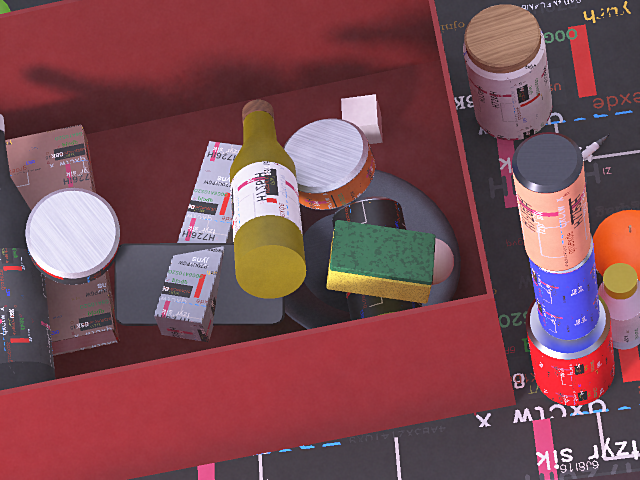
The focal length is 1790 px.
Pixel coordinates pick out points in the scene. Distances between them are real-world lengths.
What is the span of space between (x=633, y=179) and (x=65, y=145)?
55.8 centimetres

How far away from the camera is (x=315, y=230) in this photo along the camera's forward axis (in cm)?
172.2

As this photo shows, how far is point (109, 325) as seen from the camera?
1669 mm

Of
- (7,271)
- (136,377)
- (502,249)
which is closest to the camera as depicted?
(136,377)

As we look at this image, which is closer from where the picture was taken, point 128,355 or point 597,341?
point 597,341

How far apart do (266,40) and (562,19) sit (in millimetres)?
313

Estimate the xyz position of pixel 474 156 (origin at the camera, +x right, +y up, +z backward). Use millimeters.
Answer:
(155, 84, -1789)

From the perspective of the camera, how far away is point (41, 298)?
163.6 centimetres

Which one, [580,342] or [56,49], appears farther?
[56,49]

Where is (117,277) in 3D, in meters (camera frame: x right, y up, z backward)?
(-0.187, -0.035, -1.651)

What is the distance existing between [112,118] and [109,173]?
0.06m

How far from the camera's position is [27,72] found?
1777 millimetres

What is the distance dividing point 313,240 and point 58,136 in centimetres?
27.7

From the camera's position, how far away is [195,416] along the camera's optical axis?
1.59 meters

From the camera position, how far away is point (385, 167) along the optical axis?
5.900ft

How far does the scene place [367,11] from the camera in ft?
5.78

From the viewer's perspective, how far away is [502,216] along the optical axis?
1751 millimetres
